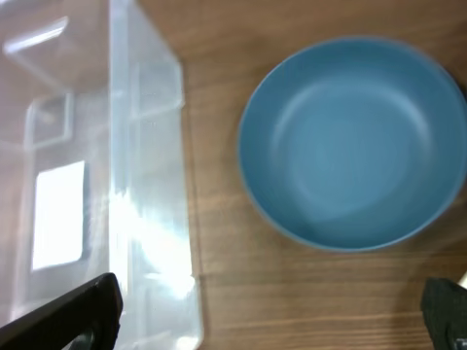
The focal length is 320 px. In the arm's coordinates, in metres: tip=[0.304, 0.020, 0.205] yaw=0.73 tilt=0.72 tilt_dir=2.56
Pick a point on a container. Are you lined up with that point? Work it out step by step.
Container: at (80, 194)
Spot straight below the gripper: (329, 269)
Gap right in the picture ≈ -0.304 m
Gap up in the picture ≈ 0.083 m
Picture right, in the arm's axes = (cos(yaw), sin(yaw)) = (cos(0.73), sin(0.73)) = (0.745, 0.667)
Picture up, in the arm's axes = (-sin(yaw), cos(yaw)) = (-0.667, 0.745)
Move = gap right × picture right + gap up × picture up = -0.304 × (0.745, 0.667) + 0.083 × (-0.667, 0.745) = (-0.282, -0.141) m
Goal = tip + move = (0.304, 0.020) + (-0.282, -0.141) = (0.022, -0.121) m
Length of the move = √((-0.282)² + (-0.141)²) = 0.315 m
Lined up (within 0.02 m)? 0.315 ≥ 0.02, so no
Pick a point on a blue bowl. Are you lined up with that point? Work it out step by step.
Blue bowl: at (356, 126)
Spot straight below the gripper: (329, 269)
Gap right in the picture ≈ 0.033 m
Gap up in the picture ≈ 0.141 m
Picture right, in the arm's axes = (cos(yaw), sin(yaw)) = (cos(0.73), sin(0.73)) = (0.745, 0.667)
Picture up, in the arm's axes = (-sin(yaw), cos(yaw)) = (-0.667, 0.745)
Move = gap right × picture right + gap up × picture up = 0.033 × (0.745, 0.667) + 0.141 × (-0.667, 0.745) = (-0.069, 0.127) m
Goal = tip + move = (0.304, 0.020) + (-0.069, 0.127) = (0.235, 0.147) m
Length of the move = √((-0.069)² + 0.127²) = 0.145 m
Lined up (within 0.02 m)? 0.145 ≥ 0.02, so no
